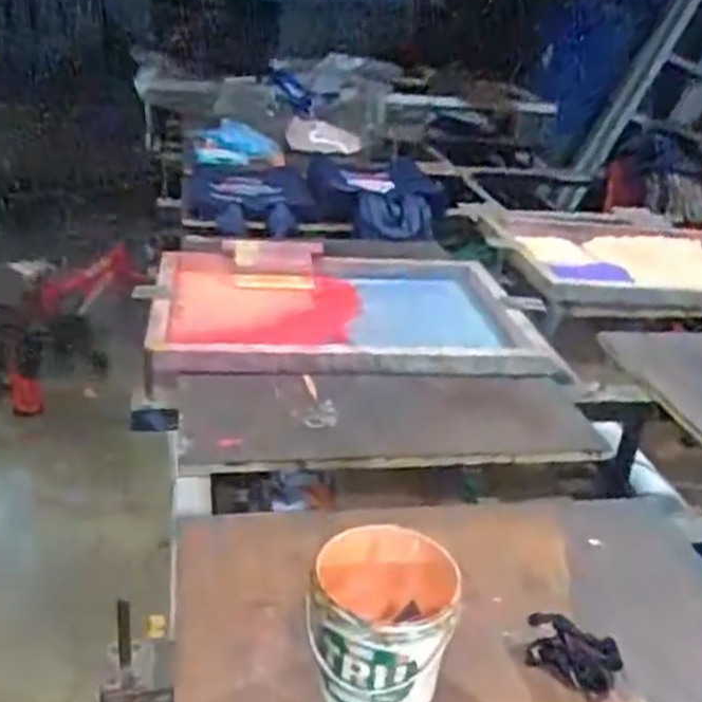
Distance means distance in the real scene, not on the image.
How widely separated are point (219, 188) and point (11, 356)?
3.353 ft

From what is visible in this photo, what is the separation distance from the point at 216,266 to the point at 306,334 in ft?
1.016

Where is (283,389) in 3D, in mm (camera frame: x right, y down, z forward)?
(-106, 60, 1296)

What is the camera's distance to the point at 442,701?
77.0cm

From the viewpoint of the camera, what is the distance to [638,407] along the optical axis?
4.669 ft

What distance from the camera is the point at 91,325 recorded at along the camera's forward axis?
9.066ft

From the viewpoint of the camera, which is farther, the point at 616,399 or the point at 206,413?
the point at 616,399

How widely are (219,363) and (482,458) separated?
44.3 cm

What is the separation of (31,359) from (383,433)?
1881 mm

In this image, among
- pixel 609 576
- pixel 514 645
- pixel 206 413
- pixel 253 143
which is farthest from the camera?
pixel 253 143

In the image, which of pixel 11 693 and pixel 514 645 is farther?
pixel 11 693

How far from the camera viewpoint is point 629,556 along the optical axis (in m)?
1.046

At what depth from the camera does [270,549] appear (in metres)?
0.912

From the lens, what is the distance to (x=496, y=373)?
1.403 metres

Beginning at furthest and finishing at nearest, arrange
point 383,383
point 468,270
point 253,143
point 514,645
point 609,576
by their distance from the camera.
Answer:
point 253,143, point 468,270, point 383,383, point 609,576, point 514,645

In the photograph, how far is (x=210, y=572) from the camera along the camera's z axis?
91.7 centimetres

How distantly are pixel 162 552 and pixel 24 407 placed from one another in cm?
80.4

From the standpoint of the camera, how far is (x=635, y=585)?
104.1 cm

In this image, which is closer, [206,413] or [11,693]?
[206,413]

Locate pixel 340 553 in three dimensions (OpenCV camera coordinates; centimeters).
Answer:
(-0.9, 18.8, 77.4)

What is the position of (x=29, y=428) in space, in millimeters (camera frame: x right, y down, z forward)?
(-1042, 251, 2665)

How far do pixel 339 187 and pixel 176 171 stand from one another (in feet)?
2.597

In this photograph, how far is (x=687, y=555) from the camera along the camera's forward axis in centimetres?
103.1
